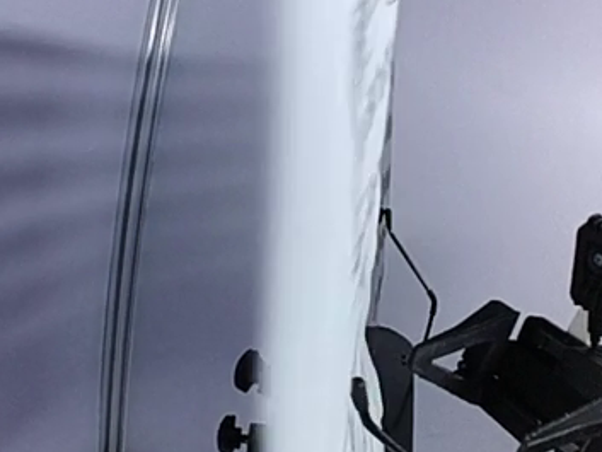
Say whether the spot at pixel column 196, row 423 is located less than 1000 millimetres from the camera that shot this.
Yes
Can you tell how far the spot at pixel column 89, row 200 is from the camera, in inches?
Roughly 28.1 inches
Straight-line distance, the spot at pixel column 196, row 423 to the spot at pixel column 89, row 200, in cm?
Roughly 37.1 centimetres
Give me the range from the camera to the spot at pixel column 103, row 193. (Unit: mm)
Roughly 741 millimetres
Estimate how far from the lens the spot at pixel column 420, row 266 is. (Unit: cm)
Roughly 71.4 centimetres
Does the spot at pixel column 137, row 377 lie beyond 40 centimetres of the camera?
Yes
